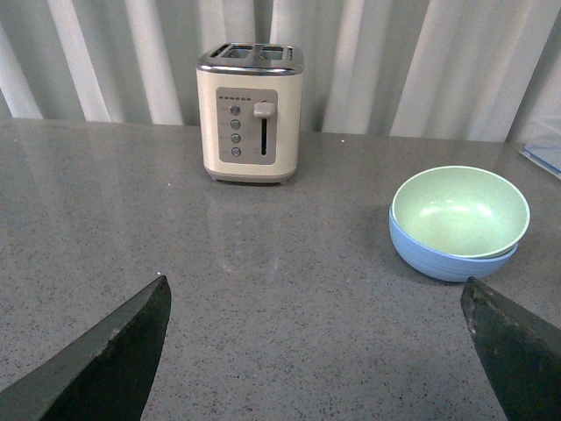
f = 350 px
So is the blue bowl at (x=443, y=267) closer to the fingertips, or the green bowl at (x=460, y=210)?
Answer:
The blue bowl
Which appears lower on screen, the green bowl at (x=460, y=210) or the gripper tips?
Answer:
The gripper tips
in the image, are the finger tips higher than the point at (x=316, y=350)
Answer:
Yes
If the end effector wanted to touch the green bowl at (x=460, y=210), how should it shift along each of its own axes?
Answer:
0.212 m right, 0.138 m down, 0.293 m forward
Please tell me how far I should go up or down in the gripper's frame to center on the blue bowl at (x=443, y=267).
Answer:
0.148 m down
